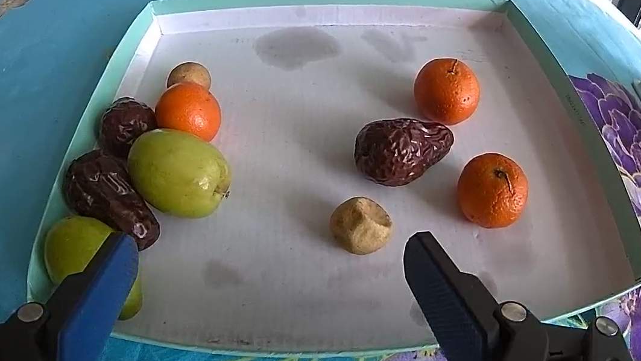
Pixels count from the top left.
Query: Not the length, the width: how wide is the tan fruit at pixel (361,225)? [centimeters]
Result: 2.5 cm
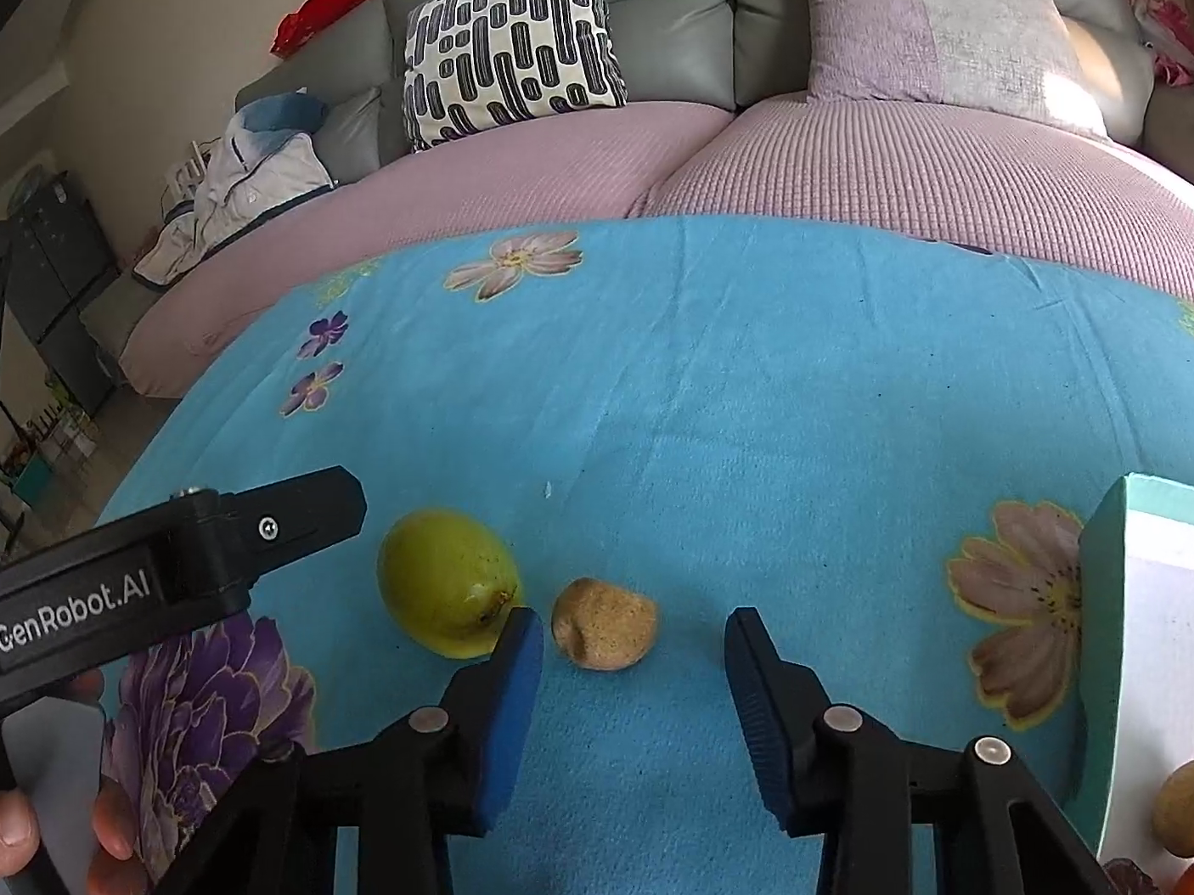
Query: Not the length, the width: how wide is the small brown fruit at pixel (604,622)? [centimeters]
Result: 2.6 cm
